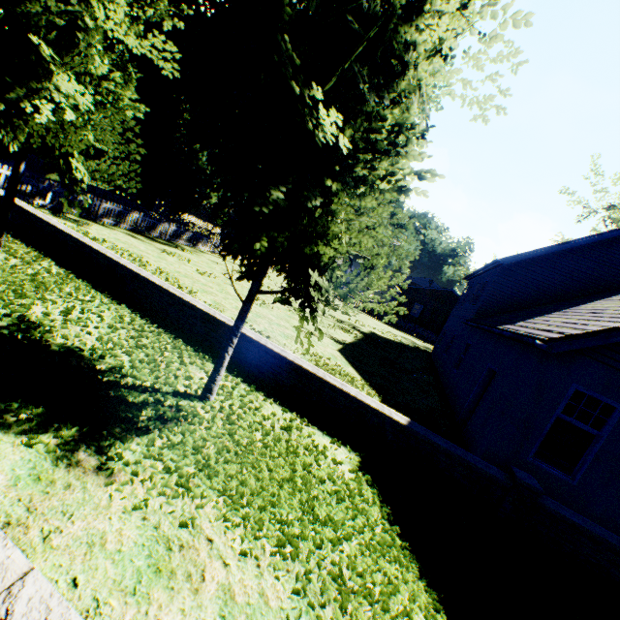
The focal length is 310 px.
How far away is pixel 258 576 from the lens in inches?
116

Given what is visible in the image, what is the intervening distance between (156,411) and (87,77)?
22.2 feet

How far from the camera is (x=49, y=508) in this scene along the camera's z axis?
2750 millimetres

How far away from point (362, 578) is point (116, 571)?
2.42 m

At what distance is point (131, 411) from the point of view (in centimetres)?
426

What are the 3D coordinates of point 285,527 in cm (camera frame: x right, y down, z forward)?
(-28, 249, 354)

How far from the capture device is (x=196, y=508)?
3.34m

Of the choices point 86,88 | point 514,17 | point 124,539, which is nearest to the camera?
point 124,539

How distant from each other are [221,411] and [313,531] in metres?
2.34

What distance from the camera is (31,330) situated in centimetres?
498

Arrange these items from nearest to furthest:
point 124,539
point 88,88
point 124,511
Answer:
point 124,539
point 124,511
point 88,88

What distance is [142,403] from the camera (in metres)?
4.56

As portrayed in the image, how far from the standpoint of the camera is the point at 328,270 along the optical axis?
195 inches

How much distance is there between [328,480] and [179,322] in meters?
5.25

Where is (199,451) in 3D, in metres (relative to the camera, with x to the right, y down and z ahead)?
(-1.47, 1.88, 4.12)

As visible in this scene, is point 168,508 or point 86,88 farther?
point 86,88

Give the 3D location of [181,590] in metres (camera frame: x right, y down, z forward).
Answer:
(-1.07, 2.34, 2.59)

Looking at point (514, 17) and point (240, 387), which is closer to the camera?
point (514, 17)

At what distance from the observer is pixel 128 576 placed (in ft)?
8.27

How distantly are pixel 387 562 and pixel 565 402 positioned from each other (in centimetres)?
591

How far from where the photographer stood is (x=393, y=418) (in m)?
6.18

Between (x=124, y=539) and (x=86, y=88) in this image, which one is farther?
(x=86, y=88)

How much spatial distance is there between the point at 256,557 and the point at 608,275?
19211 millimetres
